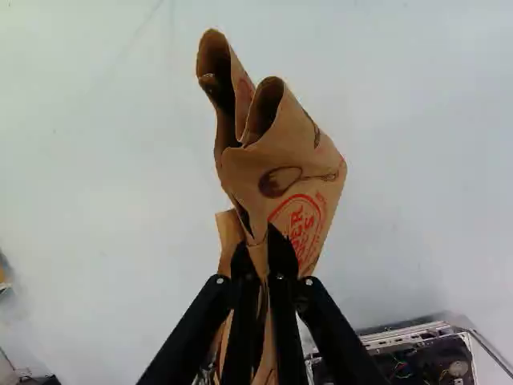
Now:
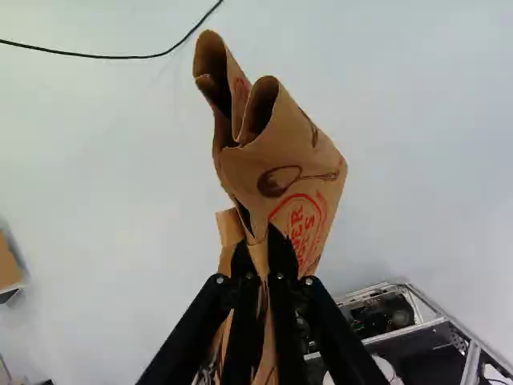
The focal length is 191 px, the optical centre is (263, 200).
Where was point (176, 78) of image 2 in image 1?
[171, 26]
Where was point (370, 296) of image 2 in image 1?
[422, 337]
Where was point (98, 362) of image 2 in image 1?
[101, 365]
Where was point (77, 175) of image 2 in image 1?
[50, 162]
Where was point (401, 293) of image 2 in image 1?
[461, 337]
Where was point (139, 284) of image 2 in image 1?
[138, 295]
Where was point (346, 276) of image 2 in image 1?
[390, 306]
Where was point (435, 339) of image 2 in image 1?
out of view
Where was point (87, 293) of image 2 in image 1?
[80, 299]
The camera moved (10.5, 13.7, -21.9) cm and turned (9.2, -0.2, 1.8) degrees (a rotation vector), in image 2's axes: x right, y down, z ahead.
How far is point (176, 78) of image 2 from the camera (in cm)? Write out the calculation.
Match in image 1: (171, 26)
Lens distortion: small
With the camera's turn undone = (171, 26) rotated by (-9.2, 0.2, -1.8) degrees = (178, 78)
Disparity in x = 178 − 176 = 2 px, too small to triangulate
Depth ≈ 94.3 cm
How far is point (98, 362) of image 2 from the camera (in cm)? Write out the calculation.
Match in image 1: (101, 365)
Lens distortion: too large to triangulate
Depth ≈ 105.8 cm
